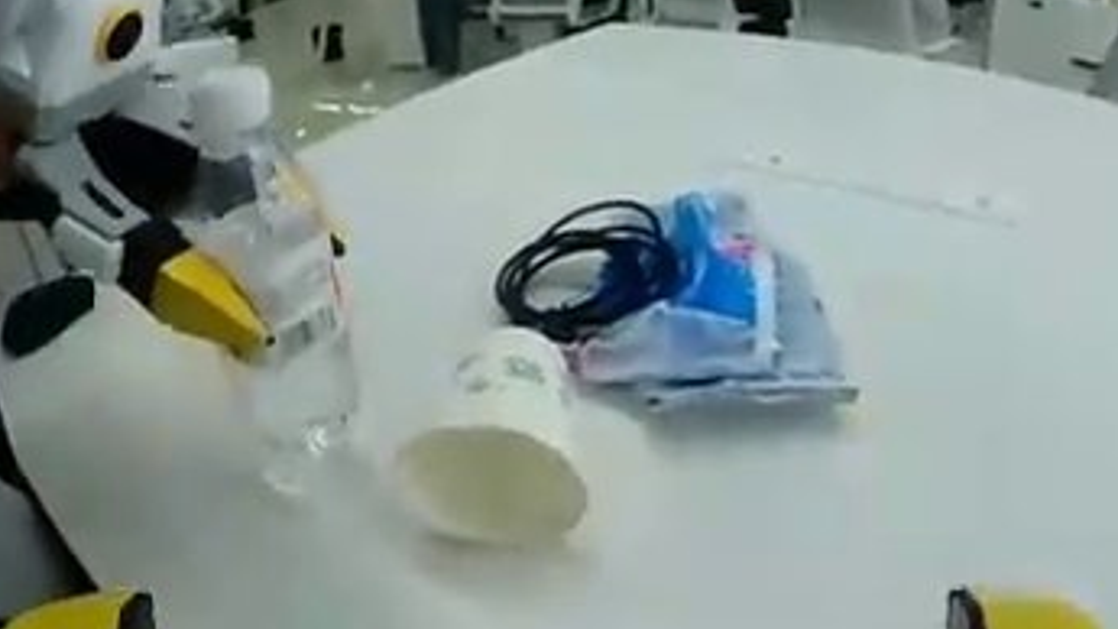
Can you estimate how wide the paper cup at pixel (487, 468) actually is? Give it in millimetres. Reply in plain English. The physical width of the paper cup at pixel (487, 468) comes out to 65 mm.
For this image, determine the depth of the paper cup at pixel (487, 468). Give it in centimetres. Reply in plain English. Looking through the camera, the paper cup at pixel (487, 468) is about 25.9 cm away.
